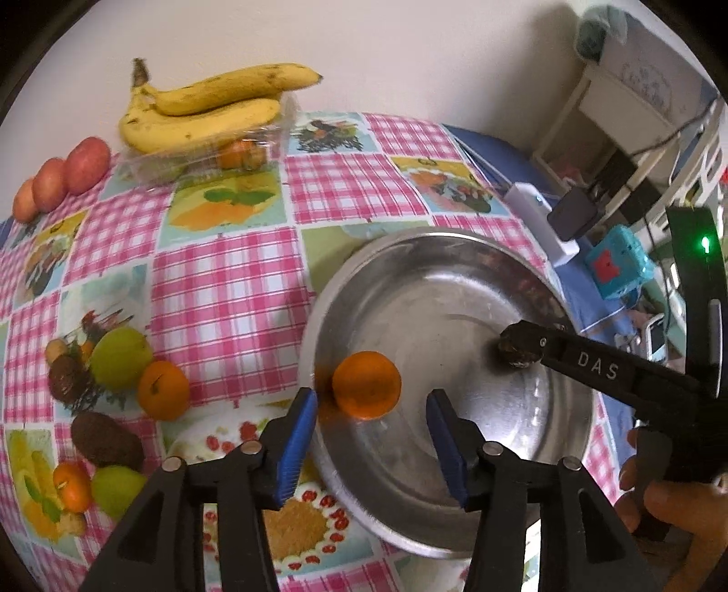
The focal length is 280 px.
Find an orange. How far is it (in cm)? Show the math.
Position in the image: (365, 383)
Edge pixels: (335, 400), (397, 370)
Size in pixels = sqrt((397 - 335)**2 + (400 - 370)**2) = 69 px
Actual size ~ 3.8 cm
Distance from the camera = focal length * actual size / size in pixels = 280 * 3.8 / 69 = 15.4 cm
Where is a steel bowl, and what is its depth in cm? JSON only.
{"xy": [431, 298], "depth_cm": 21.3}
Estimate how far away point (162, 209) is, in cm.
19.6
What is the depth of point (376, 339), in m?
0.19
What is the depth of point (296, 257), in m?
0.20
